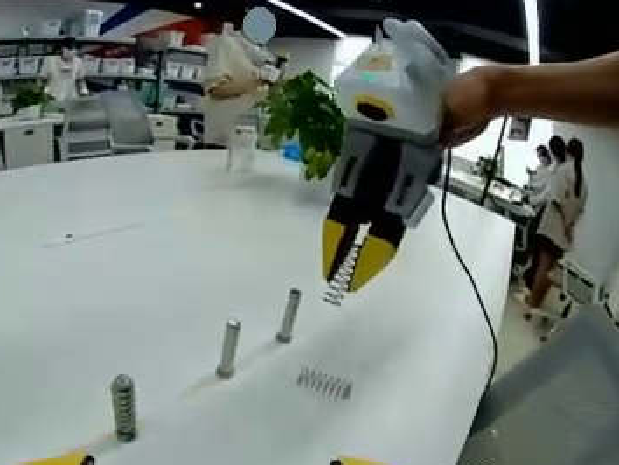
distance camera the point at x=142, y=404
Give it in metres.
0.25 meters.
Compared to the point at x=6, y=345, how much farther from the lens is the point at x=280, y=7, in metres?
4.96 meters.
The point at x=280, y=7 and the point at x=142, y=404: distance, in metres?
6.25 meters.
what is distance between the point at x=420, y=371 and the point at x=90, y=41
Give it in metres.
6.11 meters.
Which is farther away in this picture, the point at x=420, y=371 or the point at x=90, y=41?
The point at x=90, y=41.
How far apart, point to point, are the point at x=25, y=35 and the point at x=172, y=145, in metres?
3.72 meters.
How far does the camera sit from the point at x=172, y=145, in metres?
2.96 meters.
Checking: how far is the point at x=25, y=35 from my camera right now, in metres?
3.71 meters.
